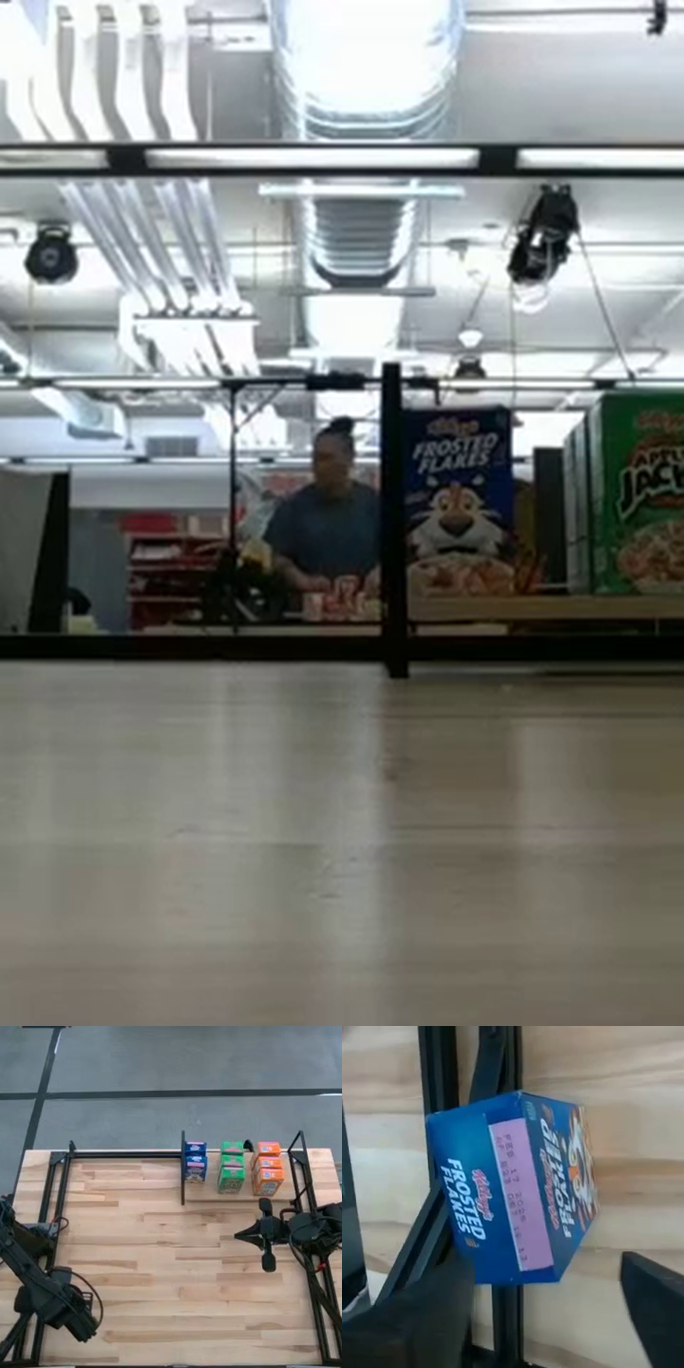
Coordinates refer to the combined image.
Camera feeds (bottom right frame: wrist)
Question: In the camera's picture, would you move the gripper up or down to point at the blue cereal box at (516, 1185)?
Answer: up

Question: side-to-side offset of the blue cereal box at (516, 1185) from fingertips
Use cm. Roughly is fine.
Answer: left: 1 centimetre

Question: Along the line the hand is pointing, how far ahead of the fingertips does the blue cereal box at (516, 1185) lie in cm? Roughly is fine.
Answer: 2 centimetres

